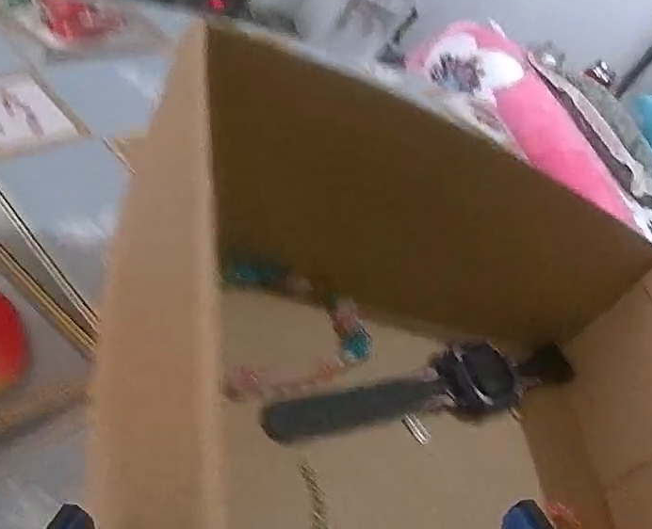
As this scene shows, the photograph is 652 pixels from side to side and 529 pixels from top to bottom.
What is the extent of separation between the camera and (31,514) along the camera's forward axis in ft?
0.484

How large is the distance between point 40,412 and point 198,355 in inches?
4.31

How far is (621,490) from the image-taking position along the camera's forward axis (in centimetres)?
28.8

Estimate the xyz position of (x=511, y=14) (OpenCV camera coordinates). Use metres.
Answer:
(0.727, -1.011, 2.070)

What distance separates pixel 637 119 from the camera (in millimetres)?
844

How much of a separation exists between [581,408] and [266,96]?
266 mm

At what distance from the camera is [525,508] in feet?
0.309

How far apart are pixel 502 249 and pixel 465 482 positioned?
0.116 metres

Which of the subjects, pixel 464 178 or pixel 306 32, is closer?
pixel 464 178

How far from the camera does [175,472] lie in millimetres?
94

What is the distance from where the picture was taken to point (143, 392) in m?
0.122

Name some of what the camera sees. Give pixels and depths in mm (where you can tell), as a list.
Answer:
- black watch [476,374]: 285 mm
- thin chain [317,515]
- open cardboard box [372,214]: 256 mm

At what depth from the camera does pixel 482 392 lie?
27.9 centimetres

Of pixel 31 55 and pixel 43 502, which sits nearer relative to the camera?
pixel 43 502

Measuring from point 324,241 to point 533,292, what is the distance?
0.129 meters

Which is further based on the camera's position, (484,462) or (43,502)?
(484,462)

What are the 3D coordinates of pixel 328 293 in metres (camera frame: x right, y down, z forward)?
(0.001, 0.014, 0.283)

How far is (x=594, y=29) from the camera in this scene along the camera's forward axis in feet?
7.033
